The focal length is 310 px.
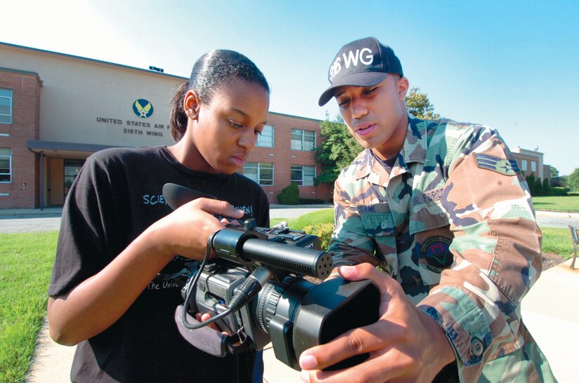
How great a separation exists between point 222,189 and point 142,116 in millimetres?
23281

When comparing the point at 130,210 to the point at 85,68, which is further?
the point at 85,68

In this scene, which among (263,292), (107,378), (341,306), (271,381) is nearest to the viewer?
(341,306)

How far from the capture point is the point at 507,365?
1.43 meters

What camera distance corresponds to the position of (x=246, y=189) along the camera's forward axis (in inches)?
74.0

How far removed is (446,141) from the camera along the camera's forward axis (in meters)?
1.69

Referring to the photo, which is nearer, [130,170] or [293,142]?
[130,170]

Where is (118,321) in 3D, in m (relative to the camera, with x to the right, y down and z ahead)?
(-0.73, 0.56, 1.34)

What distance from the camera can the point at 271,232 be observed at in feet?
3.40

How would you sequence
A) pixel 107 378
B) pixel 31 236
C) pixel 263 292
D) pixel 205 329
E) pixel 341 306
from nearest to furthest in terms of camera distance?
pixel 341 306 → pixel 263 292 → pixel 205 329 → pixel 107 378 → pixel 31 236

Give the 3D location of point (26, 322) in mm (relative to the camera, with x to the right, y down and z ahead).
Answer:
(-2687, 1336, 3195)

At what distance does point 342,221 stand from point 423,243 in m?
0.52

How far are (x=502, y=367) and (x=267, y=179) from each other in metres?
26.0

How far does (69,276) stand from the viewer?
116cm

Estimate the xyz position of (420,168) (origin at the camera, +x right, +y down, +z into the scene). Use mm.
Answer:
(742, -129, 1771)

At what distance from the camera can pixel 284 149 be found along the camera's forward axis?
27.6 m

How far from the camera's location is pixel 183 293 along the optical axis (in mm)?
1139

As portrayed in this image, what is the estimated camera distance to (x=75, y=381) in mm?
1286

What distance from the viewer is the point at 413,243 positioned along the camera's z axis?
181cm

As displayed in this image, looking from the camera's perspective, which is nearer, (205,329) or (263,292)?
(263,292)

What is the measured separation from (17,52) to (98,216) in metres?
25.5

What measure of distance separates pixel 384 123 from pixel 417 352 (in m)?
1.36

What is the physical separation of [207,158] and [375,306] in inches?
42.0
